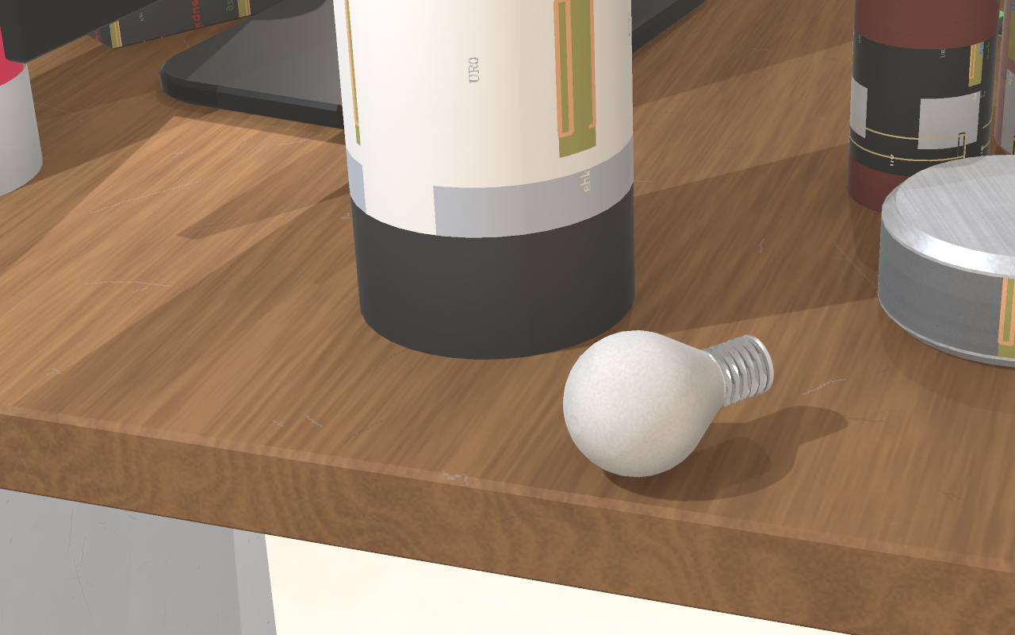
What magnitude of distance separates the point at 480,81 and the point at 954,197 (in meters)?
0.152

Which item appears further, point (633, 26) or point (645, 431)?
point (633, 26)

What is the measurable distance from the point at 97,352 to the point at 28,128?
15.7 cm

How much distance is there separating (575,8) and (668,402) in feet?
0.389

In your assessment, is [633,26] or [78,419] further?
[633,26]

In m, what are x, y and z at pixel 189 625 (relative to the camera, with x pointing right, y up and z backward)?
(-0.235, -0.228, -1.416)

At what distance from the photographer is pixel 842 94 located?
0.759 metres

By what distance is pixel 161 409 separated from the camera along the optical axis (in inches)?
21.81

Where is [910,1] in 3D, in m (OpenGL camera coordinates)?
(0.131, 0.102, -0.621)

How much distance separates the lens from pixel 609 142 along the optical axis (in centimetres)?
56.1

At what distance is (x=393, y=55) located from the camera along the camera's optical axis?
0.538m

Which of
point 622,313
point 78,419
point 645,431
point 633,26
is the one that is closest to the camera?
point 645,431

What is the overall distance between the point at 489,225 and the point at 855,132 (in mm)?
166

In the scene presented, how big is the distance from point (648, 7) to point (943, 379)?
0.331 m

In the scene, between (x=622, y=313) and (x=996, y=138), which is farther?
(x=996, y=138)

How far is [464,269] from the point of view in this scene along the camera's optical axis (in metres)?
0.560

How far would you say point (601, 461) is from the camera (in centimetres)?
49.8

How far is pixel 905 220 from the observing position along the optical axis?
0.565m

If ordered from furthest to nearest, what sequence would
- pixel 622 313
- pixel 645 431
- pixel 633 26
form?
1. pixel 633 26
2. pixel 622 313
3. pixel 645 431

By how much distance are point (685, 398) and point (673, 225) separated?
171mm

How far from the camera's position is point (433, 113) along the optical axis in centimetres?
54.0

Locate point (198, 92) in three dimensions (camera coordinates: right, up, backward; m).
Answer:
(-0.125, 0.091, -0.774)

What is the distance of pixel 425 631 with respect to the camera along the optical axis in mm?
1619
